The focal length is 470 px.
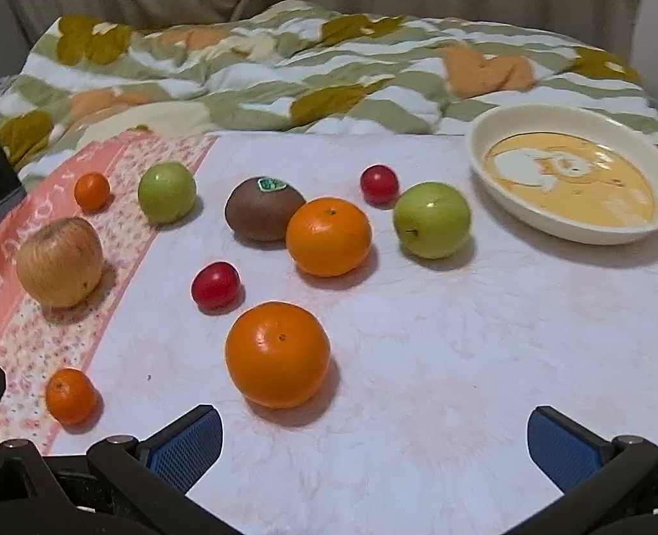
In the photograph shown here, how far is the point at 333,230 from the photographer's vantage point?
31.3cm

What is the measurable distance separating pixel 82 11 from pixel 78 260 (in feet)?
5.07

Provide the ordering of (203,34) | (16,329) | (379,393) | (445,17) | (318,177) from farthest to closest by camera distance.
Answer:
(445,17) → (203,34) → (318,177) → (16,329) → (379,393)

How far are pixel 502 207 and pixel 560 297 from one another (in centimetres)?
10.0

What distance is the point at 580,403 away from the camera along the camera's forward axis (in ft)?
0.80

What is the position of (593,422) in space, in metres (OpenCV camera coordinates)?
(0.149, 0.087, 0.234)

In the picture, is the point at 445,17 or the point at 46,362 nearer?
the point at 46,362

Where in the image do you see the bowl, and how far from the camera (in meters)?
[571, 223], 0.302 meters

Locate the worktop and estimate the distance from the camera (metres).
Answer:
(494, 351), 0.278 metres

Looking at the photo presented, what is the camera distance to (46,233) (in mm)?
315

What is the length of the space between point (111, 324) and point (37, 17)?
1670 millimetres

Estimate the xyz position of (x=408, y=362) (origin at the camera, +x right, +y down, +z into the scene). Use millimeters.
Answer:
(47, 56, 279)

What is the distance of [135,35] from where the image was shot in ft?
3.51

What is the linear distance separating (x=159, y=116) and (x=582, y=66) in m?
0.95

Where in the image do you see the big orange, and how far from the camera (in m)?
(278, 353), 0.245 m

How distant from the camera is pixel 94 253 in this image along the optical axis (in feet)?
1.08

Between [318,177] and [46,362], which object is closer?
[46,362]

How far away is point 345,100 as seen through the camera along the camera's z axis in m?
0.85

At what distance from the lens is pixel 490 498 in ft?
0.70

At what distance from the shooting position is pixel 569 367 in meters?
0.26
